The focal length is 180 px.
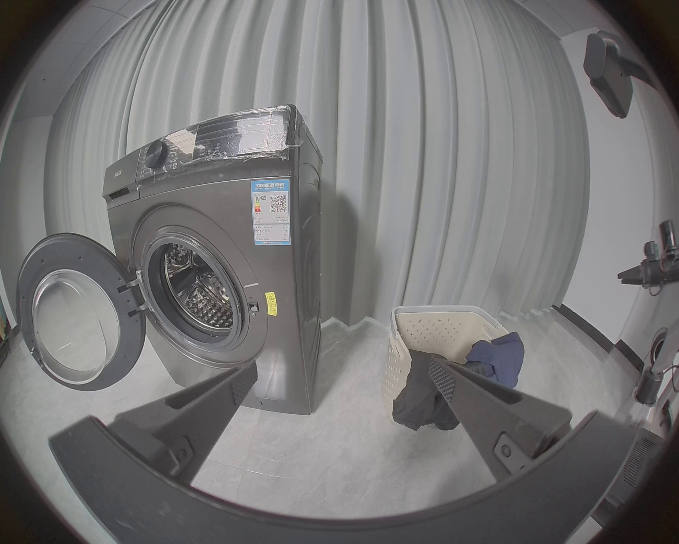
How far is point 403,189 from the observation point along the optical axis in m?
0.769

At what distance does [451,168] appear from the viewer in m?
0.694

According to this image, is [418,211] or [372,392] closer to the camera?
[372,392]

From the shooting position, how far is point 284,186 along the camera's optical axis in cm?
27.0

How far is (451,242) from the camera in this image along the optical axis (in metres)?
0.898

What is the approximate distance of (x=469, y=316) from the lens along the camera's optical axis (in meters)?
0.595

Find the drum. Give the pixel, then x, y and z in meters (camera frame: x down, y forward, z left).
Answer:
(194, 287), at (0.064, 0.612, 0.573)

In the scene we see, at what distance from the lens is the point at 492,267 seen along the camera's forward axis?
877mm

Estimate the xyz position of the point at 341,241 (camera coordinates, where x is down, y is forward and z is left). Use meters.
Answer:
(-0.145, 0.883, -0.012)

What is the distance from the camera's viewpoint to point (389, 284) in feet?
3.121

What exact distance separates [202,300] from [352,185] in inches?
30.20

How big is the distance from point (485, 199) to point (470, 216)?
176 millimetres

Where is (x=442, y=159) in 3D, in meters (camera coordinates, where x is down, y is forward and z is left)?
(-0.519, 0.704, -0.480)

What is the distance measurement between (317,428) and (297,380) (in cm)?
24.2

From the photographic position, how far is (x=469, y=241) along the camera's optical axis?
2.748 ft

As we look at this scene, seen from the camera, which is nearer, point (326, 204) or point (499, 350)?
point (499, 350)

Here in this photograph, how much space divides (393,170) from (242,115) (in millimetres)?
712

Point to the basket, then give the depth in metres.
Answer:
(439,329), 0.624 metres

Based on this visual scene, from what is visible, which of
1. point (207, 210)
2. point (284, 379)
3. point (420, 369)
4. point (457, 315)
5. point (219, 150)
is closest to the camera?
point (219, 150)
